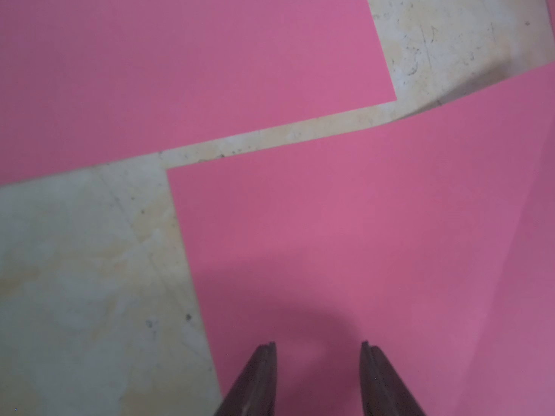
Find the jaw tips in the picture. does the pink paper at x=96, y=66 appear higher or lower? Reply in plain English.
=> In the picture, the pink paper at x=96, y=66 appears higher than the jaw tips.
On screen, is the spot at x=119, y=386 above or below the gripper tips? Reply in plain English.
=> The spot at x=119, y=386 appears below the gripper tips in the 2D image.
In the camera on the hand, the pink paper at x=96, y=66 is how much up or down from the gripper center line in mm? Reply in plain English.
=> Estimate: 89 mm up.
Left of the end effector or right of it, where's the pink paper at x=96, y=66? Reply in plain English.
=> The answer is left.
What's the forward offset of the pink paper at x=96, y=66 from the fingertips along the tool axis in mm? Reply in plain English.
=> 36 mm more.
